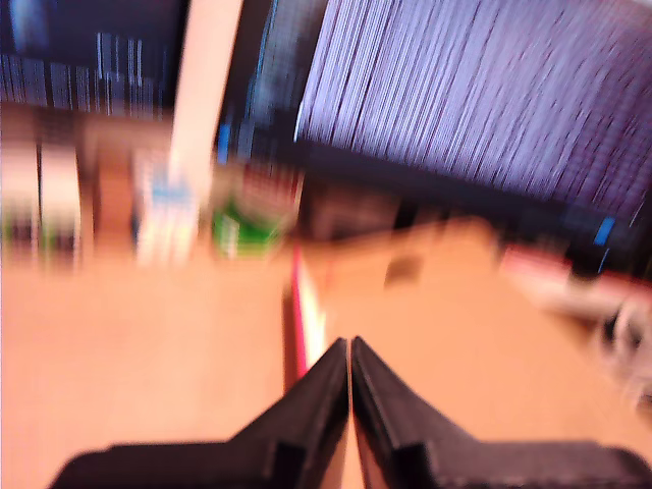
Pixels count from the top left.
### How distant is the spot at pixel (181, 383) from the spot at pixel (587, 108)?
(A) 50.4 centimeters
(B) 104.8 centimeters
(A) 50.4 centimeters

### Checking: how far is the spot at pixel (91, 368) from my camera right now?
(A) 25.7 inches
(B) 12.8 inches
(B) 12.8 inches

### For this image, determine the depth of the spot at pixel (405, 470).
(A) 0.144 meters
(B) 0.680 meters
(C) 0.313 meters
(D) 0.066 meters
(D) 0.066 meters

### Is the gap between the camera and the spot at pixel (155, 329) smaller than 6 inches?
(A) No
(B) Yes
(A) No

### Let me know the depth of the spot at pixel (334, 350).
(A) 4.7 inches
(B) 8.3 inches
(A) 4.7 inches

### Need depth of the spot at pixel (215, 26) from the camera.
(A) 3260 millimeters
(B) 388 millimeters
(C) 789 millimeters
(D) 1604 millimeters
(B) 388 millimeters

